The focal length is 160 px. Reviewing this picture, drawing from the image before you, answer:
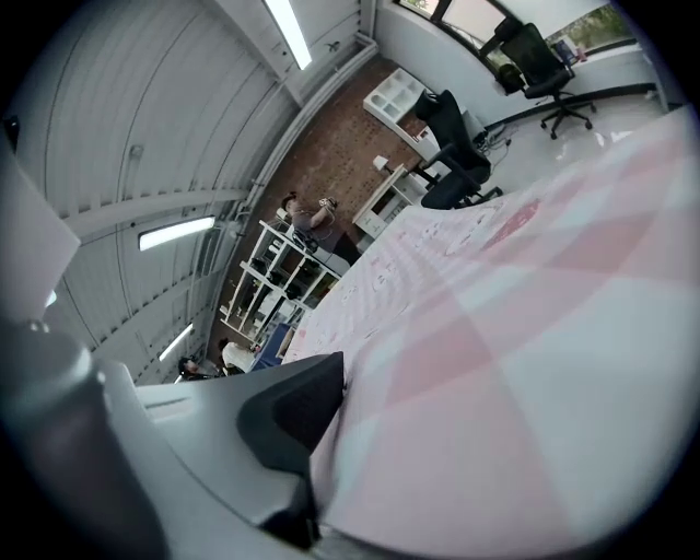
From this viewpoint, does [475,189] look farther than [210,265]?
No

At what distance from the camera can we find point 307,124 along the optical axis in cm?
236.6

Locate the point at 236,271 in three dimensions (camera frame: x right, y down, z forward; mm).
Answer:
(-2885, -50, 3670)

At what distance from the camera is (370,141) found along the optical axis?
2509mm

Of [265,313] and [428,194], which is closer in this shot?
[428,194]

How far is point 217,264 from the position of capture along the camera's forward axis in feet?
9.989

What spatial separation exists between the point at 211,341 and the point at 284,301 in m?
4.115

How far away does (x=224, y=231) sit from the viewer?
264.0 centimetres

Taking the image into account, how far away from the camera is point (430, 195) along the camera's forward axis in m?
1.278

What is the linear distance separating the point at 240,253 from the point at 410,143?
4.258m

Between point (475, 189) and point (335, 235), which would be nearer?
point (475, 189)

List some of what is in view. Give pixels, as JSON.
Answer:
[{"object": "cloth", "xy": [514, 361]}]

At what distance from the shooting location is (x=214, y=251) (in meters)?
2.705

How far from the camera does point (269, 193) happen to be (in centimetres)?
292.1

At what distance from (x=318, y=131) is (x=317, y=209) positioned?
1.488m

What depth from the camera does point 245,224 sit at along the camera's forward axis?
308.7 centimetres

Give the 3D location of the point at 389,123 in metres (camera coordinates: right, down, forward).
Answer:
(0.662, -2.576, 2.189)

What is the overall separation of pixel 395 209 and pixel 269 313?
3.392m
